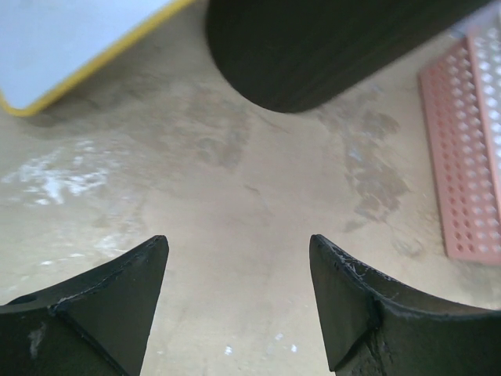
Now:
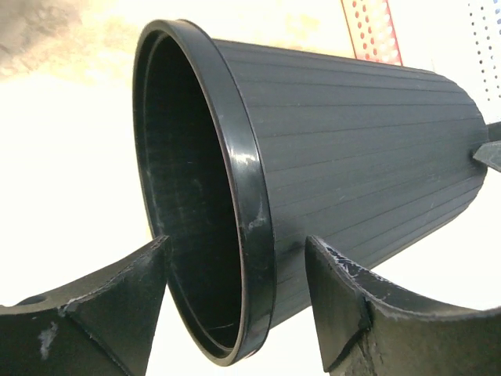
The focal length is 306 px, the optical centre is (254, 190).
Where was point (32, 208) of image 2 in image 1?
[68, 270]
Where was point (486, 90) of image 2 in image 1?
out of view
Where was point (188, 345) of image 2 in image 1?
out of view
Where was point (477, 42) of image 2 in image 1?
out of view
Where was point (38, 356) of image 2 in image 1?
on the gripper
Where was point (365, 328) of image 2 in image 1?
on the gripper
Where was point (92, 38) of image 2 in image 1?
[176, 107]
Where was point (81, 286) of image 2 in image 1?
on the gripper
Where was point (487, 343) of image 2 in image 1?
on the gripper
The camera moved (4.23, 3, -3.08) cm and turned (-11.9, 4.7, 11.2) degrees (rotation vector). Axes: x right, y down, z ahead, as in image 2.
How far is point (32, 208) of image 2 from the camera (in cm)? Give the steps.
Same point in image 1: (68, 270)
Lens distortion: small
With the camera's turn undone = (68, 270) rotated by (11.9, -4.7, -11.2) degrees = (55, 244)
Disparity in y = 244 - 208 = 36 px
Pixels from centre = 244 - 190 = 54 px
Depth = (focal length * move down - pixels from centre * move ahead) / disparity = (306 * 3 - 54 * (-3.08)) / 36 = (918 - (-166.32)) / 36 = 1084.32 / 36 = 30.1 cm
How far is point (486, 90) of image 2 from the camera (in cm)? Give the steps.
Same point in image 1: out of view, so can't triangulate
Estimated depth ≈ 47.3 cm
